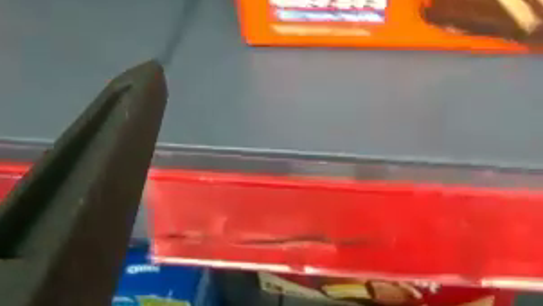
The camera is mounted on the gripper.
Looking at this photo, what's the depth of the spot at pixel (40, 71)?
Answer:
about 28.9 centimeters
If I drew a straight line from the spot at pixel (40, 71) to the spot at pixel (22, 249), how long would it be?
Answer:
about 22.1 centimeters
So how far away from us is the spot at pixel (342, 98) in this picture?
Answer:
about 25.5 centimeters
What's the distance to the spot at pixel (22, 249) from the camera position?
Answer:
about 8.6 centimeters
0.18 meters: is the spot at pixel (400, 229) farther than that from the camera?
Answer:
yes
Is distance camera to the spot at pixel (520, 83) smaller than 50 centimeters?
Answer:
yes
